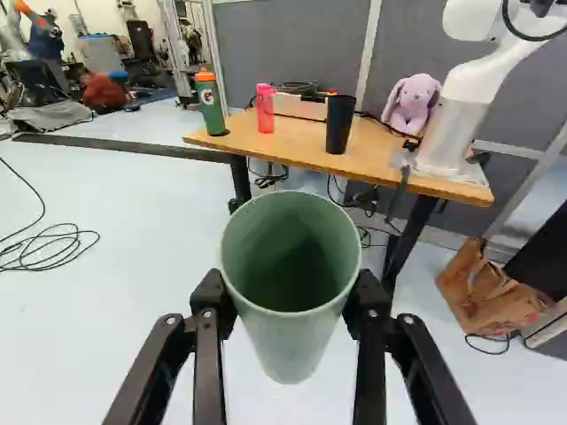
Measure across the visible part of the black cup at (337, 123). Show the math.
Physical span ≈ 6.8 cm
Opposite edges: (327, 123), (350, 125)
Span in pixels = √((350 − 327)² + (125 − 123)²) = 23 px
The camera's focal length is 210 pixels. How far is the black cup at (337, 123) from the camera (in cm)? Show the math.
Depth = focal length × physical span / span in pixels = 210 × 6.8 / 23 = 62.1 cm
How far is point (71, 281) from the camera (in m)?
1.029
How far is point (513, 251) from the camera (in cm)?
111.0
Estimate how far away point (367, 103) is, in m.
1.004
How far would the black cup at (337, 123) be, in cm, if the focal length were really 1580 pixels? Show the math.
Depth = focal length × physical span / span in pixels = 1580 × 6.8 / 23 = 467.1 cm
